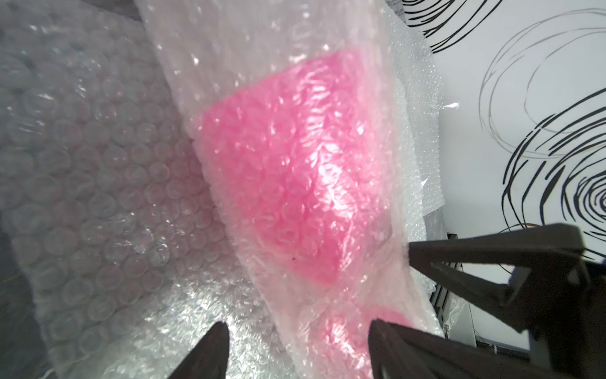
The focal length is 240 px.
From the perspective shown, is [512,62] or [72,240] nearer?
[72,240]

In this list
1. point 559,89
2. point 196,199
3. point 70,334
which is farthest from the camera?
point 559,89

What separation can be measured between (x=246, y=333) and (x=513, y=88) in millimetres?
535

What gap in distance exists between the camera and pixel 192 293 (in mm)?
119

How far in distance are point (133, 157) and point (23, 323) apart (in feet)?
0.218

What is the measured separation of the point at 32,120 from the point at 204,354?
10.0 centimetres

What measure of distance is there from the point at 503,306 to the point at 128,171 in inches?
8.81

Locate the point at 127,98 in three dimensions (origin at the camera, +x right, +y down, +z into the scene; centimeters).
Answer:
(-7.9, -3.8, 10.6)

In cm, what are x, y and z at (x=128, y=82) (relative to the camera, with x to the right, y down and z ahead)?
(-7.9, -4.5, 10.6)

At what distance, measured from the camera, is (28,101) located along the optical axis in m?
0.084

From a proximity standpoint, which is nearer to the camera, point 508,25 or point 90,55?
point 90,55

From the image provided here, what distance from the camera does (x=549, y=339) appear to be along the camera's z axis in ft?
0.461

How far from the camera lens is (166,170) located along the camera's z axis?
11.5 cm

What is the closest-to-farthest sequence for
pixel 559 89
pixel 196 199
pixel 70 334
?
pixel 70 334 < pixel 196 199 < pixel 559 89

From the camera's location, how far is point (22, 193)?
81 mm

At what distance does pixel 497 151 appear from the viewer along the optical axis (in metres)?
0.450

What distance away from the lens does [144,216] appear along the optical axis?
0.107m

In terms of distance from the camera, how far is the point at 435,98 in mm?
474

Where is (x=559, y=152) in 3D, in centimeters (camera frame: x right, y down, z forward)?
(42.7, -5.7, 40.3)

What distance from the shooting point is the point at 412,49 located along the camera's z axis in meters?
0.418

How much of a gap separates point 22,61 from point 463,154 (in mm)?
581

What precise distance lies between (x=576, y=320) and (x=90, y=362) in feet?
0.785

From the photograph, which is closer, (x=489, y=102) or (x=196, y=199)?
(x=196, y=199)
